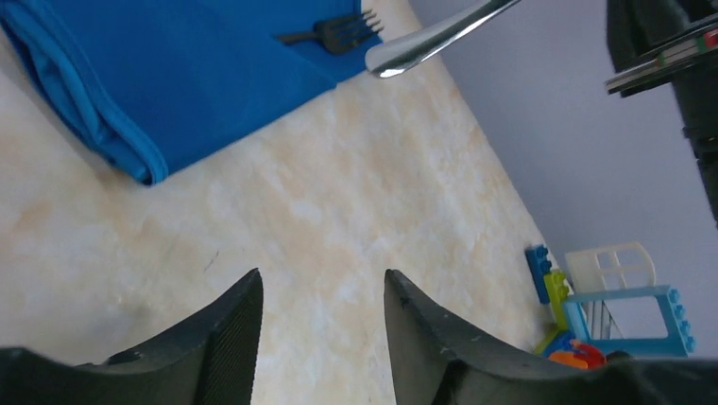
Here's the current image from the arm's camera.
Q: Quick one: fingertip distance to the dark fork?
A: 0.224 m.
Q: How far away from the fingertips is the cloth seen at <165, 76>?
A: 0.120 m.
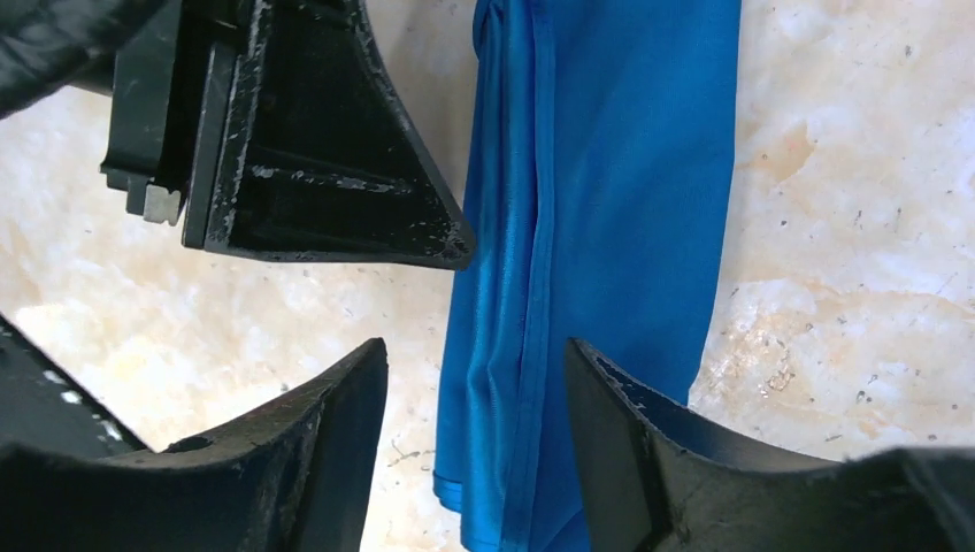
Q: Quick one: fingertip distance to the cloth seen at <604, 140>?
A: 0.086 m.
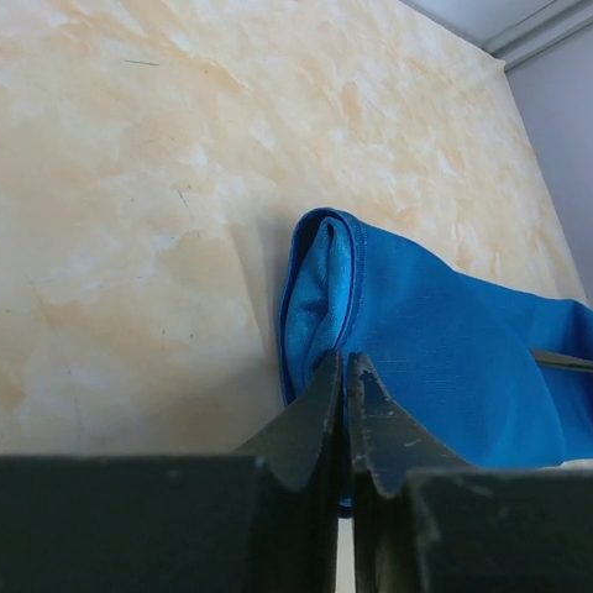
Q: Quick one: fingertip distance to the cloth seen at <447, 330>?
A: 0.053 m.
